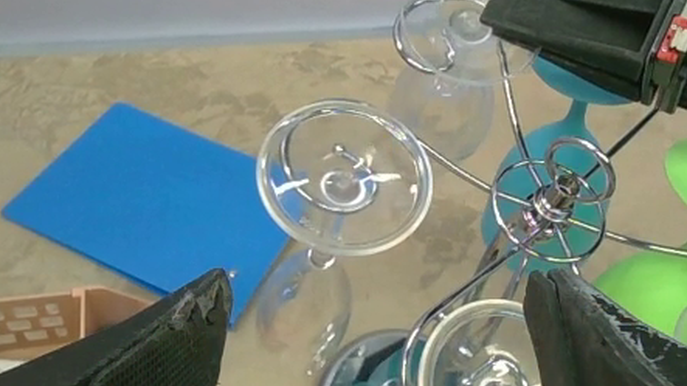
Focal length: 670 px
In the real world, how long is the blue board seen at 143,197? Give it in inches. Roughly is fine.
9 in.

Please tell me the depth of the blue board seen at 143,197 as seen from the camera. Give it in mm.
607 mm.

